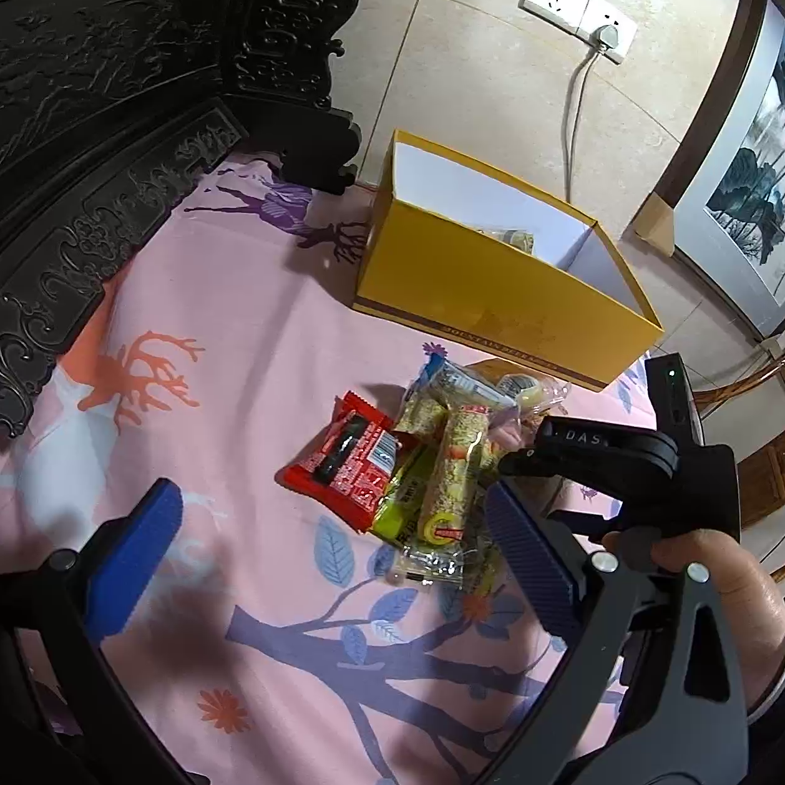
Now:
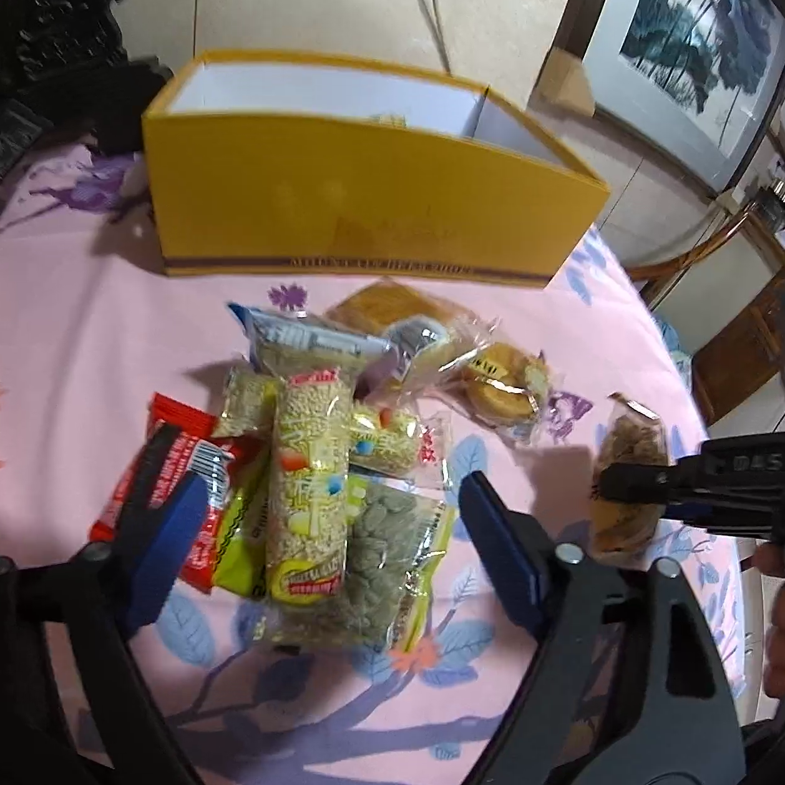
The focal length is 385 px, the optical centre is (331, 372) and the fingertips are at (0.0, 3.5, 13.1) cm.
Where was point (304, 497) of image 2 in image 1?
[459, 476]
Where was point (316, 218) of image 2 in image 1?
[474, 305]
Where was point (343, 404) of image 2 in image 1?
[486, 429]
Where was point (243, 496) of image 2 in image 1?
[401, 473]
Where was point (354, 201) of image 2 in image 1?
[501, 301]
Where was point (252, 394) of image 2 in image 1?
[426, 410]
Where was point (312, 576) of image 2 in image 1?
[451, 525]
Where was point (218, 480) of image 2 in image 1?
[393, 458]
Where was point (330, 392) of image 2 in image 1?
[483, 420]
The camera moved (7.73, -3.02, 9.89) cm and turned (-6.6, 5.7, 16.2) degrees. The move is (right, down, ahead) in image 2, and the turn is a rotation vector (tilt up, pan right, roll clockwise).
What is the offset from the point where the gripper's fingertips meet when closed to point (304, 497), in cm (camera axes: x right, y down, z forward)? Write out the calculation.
Same point in image 1: (459, 476)
Lens distortion: too large to triangulate
Depth ≈ 13.7 cm
Right of the camera ≈ -1.0 cm
Down from the camera ≈ 4.6 cm
Offset = (right, down, depth) − fingertips = (-1.0, 4.6, 13.7) − (0.0, 3.5, 13.1) = (-1.0, 1.1, 0.6) cm
Between the fingers? maybe
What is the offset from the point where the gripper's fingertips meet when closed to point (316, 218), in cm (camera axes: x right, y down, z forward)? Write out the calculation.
Same point in image 1: (474, 305)
Lens distortion: too large to triangulate
Depth ≈ 22.6 cm
Right of the camera ≈ -0.9 cm
Down from the camera ≈ -9.6 cm
Offset = (right, down, depth) − fingertips = (-0.9, -9.6, 22.6) − (0.0, 3.5, 13.1) = (-0.9, -13.1, 9.5) cm
Between the fingers? no
